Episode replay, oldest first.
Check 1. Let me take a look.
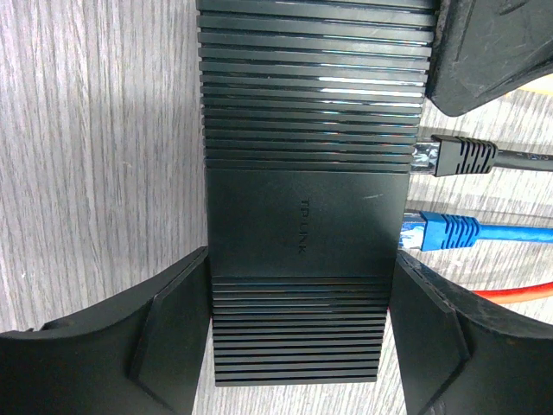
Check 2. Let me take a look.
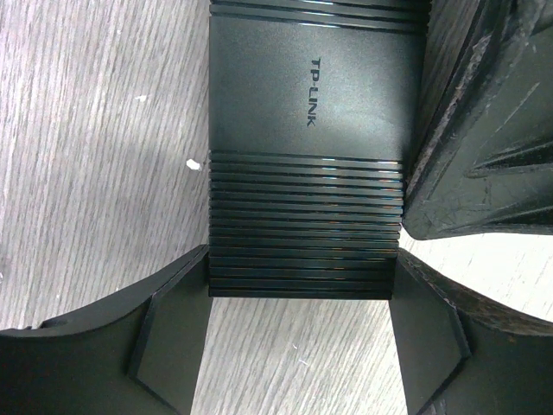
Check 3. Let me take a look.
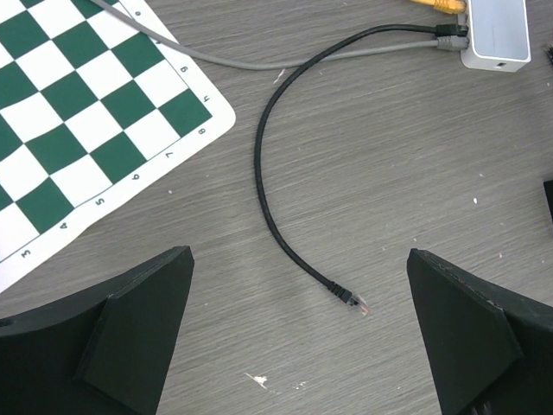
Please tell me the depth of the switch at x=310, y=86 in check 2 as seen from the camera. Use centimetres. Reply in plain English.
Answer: About 11.2cm.
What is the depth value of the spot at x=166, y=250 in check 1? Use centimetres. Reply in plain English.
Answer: Close to 15.4cm.
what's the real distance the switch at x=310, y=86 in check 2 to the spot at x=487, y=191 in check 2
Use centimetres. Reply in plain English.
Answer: Best guess: 6.1cm.
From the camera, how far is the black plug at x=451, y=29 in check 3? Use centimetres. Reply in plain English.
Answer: Roughly 38.8cm.
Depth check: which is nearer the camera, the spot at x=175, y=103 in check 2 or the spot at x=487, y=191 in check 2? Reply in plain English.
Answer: Pretty sure it's the spot at x=487, y=191 in check 2.
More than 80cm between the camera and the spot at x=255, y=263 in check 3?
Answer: No
